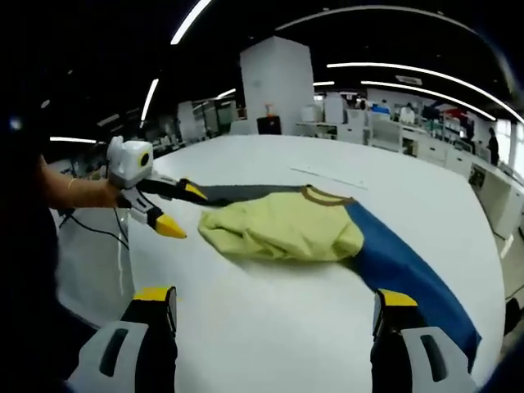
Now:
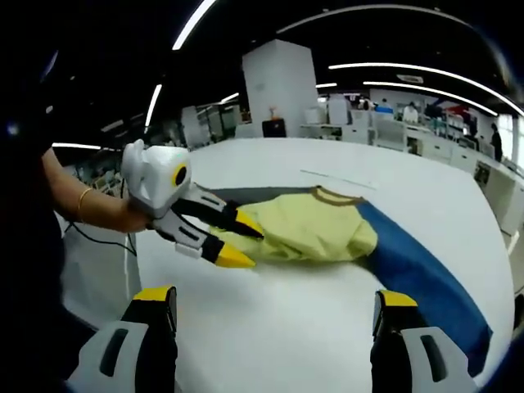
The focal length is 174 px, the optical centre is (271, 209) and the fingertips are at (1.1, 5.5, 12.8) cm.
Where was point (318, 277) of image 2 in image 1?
[304, 277]
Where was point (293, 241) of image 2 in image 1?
[278, 240]
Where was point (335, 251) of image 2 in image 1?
[320, 250]
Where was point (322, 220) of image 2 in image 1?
[310, 220]
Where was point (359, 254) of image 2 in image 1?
[344, 254]
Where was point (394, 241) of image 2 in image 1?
[380, 243]
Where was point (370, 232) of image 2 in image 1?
[357, 233]
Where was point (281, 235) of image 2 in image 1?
[267, 233]
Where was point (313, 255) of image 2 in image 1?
[297, 254]
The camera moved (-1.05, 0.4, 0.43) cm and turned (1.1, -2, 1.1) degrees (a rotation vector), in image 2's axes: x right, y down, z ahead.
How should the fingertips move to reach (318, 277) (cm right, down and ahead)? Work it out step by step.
In image 1: (304, 277)
Lens distortion: small
With the camera's turn undone = (304, 277) rotated by (-1.1, 2, -1.1) degrees = (312, 281)
Disparity in x = 312 - 318 = -6 px, too small to triangulate
Depth ~ 22.9 cm
Right of the camera ~ 6.7 cm
Down from the camera ~ 9.7 cm
From the fingertips = (right, down, depth) - fingertips = (6.7, 9.7, 22.9) - (1.1, 5.5, 12.8) = (5.6, 4.2, 10.1) cm
Between the fingers? no
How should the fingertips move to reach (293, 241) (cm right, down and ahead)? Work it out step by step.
In image 1: (278, 240)
Lens distortion: small
With the camera's turn undone = (278, 240) rotated by (-1.1, 2, -1.1) degrees = (285, 243)
Disparity in x = 285 - 293 = -8 px, too small to triangulate
Depth ~ 23.8 cm
Right of the camera = (x - centre x) * depth / focal length = (293 - 271) * 23.8 / 174 = 3.0 cm
Down from the camera = (y - centre y) * depth / focal length = (241 - 209) * 23.8 / 174 = 4.4 cm
From the fingertips = (right, down, depth) - fingertips = (3.0, 4.4, 23.8) - (1.1, 5.5, 12.8) = (1.9, -1.1, 11.0) cm
Between the fingers? no
